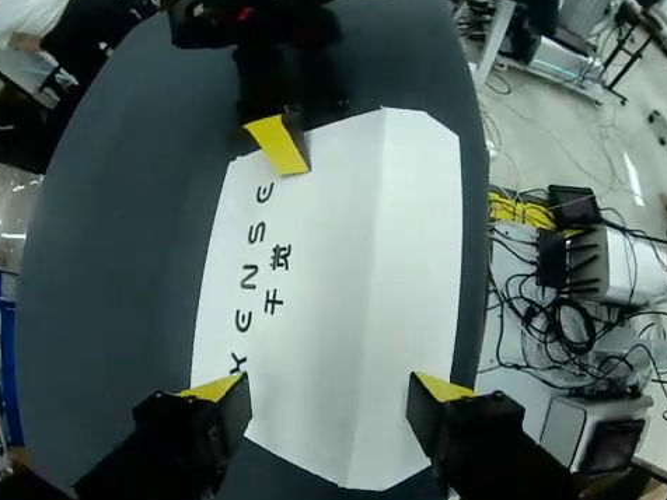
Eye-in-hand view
### The spot at pixel 409,203 vs the spot at pixel 84,231: is the first one nearer the camera? Reply YES or NO.
YES.

### Hey, which is nearer the camera, the spot at pixel 299,158 or the spot at pixel 565,160?
spot at pixel 299,158

### How far does the spot at pixel 404,142 lie from the point of view of this shot? [meters] Leave out the unit.
0.150

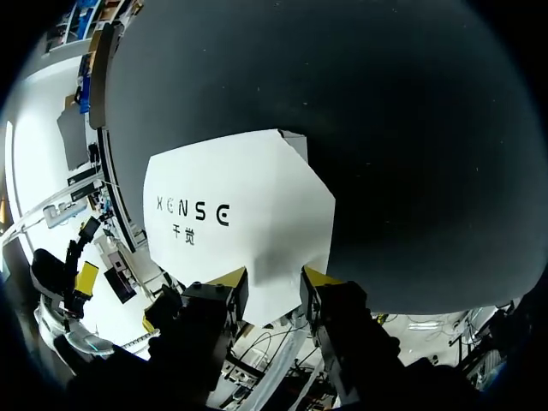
### The spot at pixel 373,280 vs the spot at pixel 427,156: is the first one nearer the camera? Reply YES or NO.
NO.

### Hey, which is nearer the camera, the spot at pixel 259,127 or the spot at pixel 156,80?
spot at pixel 259,127

### How far does the spot at pixel 251,336 lie from the point of view of this shot? [meters] Leave out the unit.
1.734

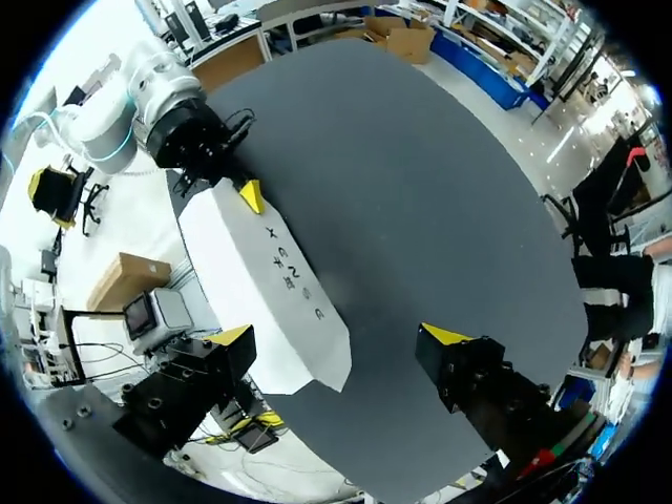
### The spot at pixel 171,122 vs the spot at pixel 385,278: is the first one nearer the camera? Reply YES or NO.
YES.

### How far does the spot at pixel 345,197 lie from the point of view of this shot? [meters] Leave out the unit.
0.356

